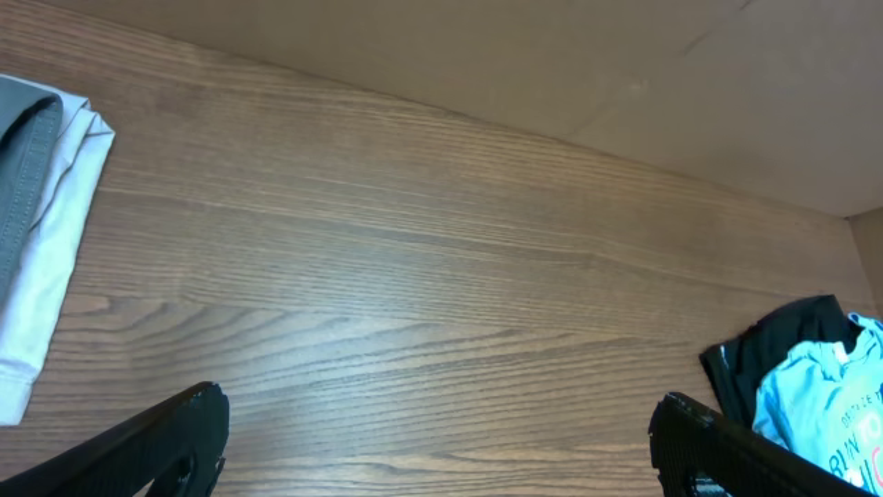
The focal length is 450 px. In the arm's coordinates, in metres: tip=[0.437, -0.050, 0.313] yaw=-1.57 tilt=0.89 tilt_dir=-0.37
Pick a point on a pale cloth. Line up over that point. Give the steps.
Pale cloth: at (57, 236)
Where the gripper would land: (281, 410)
Offset right in the picture ≈ -0.176 m
Offset up in the picture ≈ 0.119 m
Picture right, in the arm's axes = (cos(yaw), sin(yaw)) = (cos(-1.57), sin(-1.57)) = (0.001, -1.000)
Picture up, in the arm's axes = (-sin(yaw), cos(yaw)) = (1.000, 0.001)
Move = offset right × picture right + offset up × picture up = -0.176 × (0.001, -1.000) + 0.119 × (1.000, 0.001) = (0.119, 0.176) m
Target = tip + move = (0.437, -0.050) + (0.119, 0.176) = (0.556, 0.126) m
Distance to move = √(0.119² + 0.176²) = 0.212 m
Lined up already (within 0.02 m)? 0.212 ≥ 0.02, so no
